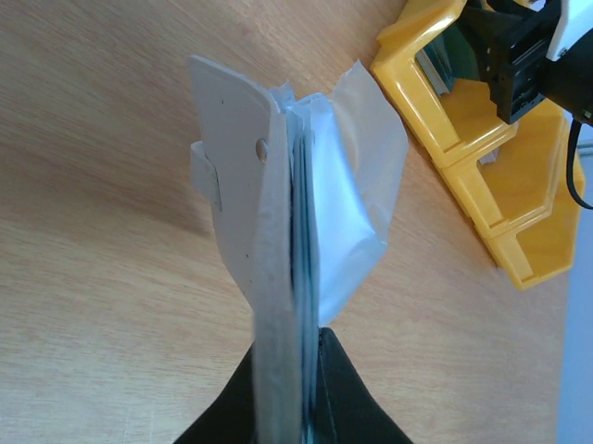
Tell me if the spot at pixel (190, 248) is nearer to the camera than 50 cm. yes
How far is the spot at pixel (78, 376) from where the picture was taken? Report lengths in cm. ~17.0 cm
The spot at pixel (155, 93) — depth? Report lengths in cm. ~19.5 cm
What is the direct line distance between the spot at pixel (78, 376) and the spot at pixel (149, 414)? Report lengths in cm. ~4.4 cm
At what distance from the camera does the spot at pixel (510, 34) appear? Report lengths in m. ~0.241 m
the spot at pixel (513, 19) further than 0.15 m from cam yes
